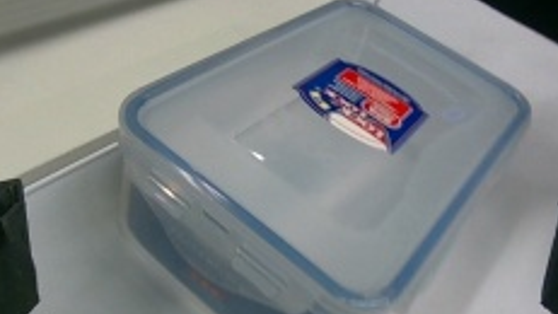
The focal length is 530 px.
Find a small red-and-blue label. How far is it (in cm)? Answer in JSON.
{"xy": [361, 105], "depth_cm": 23.3}
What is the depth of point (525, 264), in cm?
28.6
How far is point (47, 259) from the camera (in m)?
0.22
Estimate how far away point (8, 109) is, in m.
0.26
